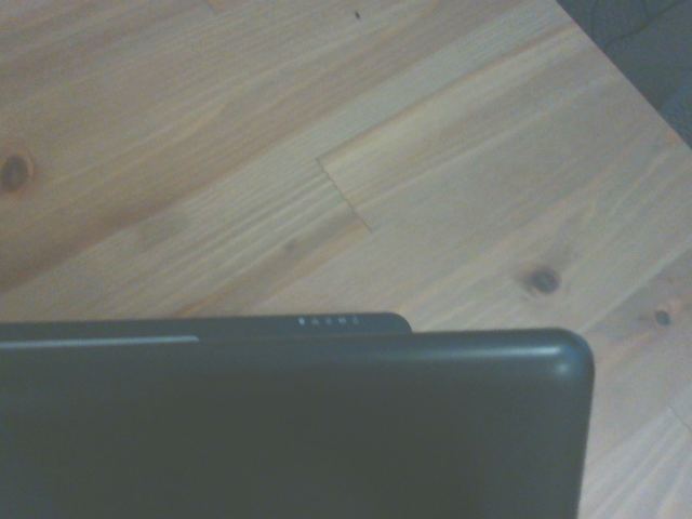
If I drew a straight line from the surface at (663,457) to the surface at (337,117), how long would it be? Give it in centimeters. approx. 21.6 centimeters
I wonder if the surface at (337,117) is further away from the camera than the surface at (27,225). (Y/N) Y
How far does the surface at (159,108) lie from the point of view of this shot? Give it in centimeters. approx. 31.1 centimeters
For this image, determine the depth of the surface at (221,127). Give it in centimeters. approx. 31.3 centimeters
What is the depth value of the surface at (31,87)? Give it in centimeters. approx. 30.4 centimeters
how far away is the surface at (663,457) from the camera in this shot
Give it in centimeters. approx. 28.8 centimeters
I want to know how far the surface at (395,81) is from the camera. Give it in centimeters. approx. 34.1 centimeters
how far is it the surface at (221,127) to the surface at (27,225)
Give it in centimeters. approx. 9.6 centimeters
